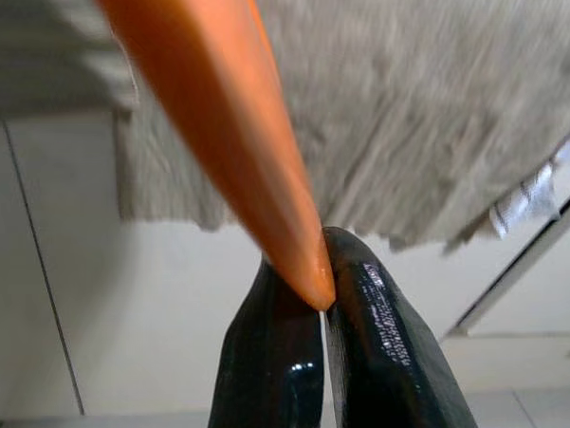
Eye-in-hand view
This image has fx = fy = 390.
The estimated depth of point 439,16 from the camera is 10 inches.
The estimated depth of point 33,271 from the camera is 15 inches.
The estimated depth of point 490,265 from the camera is 20 inches.
